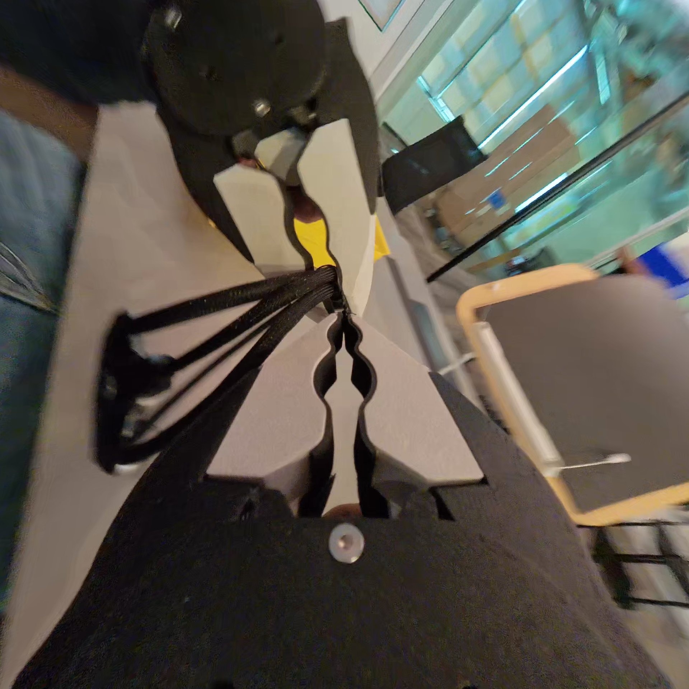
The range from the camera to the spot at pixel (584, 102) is 166.5 inches.
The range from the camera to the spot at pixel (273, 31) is 4.4 inches.
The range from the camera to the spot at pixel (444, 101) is 180.4 inches.
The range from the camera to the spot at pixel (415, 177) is 49.0 inches.
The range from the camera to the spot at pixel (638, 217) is 146.3 inches.
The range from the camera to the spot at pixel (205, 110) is 4.8 inches.
